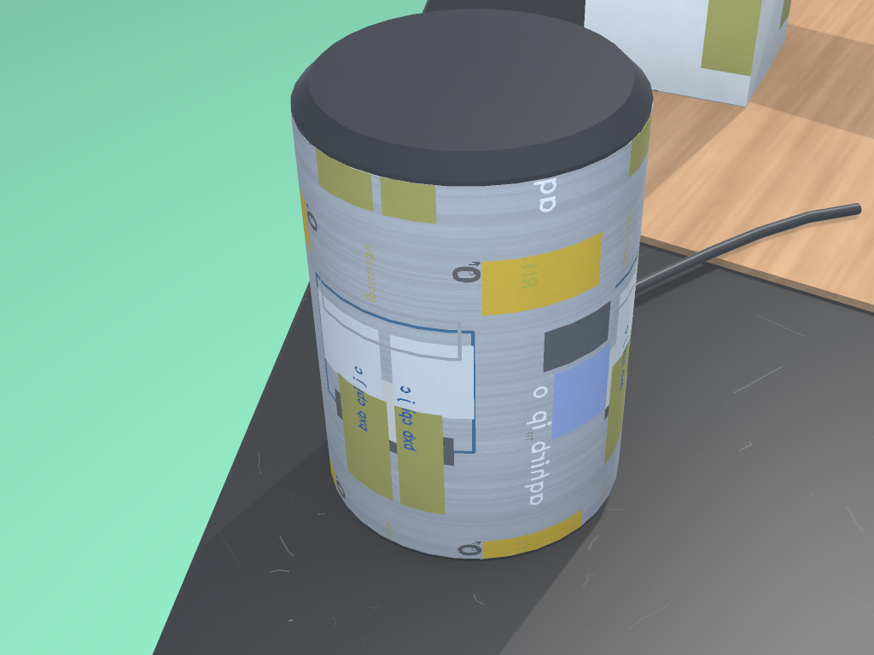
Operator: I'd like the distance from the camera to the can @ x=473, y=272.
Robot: 8.7 inches
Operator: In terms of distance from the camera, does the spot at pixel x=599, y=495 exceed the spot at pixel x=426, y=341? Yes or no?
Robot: yes
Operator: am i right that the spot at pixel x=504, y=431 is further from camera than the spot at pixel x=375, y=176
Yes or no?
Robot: yes
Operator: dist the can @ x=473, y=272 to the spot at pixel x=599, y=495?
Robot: 3.3 inches
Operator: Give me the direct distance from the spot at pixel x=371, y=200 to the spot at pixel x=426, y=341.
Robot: 1.3 inches
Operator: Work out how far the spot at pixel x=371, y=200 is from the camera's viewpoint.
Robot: 8.6 inches
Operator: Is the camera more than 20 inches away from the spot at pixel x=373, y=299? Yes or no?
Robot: no
